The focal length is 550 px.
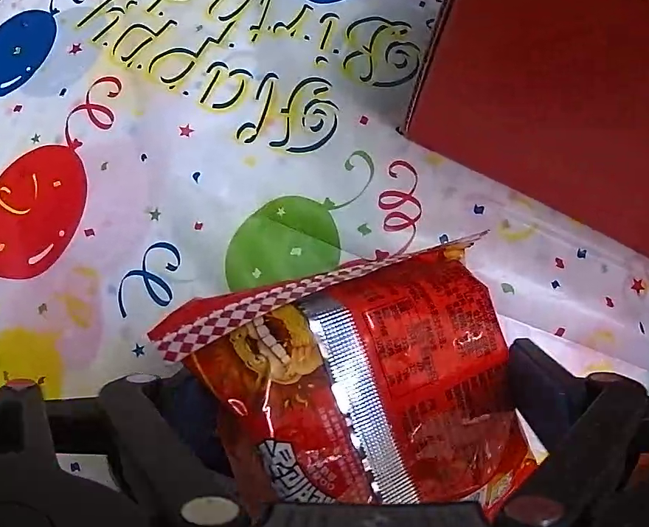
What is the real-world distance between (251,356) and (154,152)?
10.1 cm

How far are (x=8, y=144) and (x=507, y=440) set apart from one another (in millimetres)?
202

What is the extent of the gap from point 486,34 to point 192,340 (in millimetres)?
98

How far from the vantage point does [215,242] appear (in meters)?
0.181

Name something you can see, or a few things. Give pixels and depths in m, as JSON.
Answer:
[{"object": "red cardboard box", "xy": [638, 139], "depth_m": 0.123}, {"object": "red snack packet", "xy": [380, 375], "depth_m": 0.124}, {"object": "birthday balloon cloth", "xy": [158, 95], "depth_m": 0.192}]

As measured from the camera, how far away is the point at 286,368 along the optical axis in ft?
0.390

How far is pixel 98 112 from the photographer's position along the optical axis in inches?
7.52

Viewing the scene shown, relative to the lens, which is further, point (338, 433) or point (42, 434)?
point (338, 433)

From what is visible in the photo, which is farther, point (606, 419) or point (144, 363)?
point (144, 363)

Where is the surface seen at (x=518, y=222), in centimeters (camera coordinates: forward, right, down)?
(18.5, 6.7, -1.4)

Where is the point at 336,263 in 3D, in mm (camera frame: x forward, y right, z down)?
(180, 4, 0)

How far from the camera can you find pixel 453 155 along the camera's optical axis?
185 millimetres

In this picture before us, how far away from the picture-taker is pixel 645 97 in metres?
0.106

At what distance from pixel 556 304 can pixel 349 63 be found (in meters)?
0.116

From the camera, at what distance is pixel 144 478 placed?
0.237 feet

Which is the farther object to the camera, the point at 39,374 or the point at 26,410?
the point at 39,374

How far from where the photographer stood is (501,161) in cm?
17.3

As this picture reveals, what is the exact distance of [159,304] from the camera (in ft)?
0.580
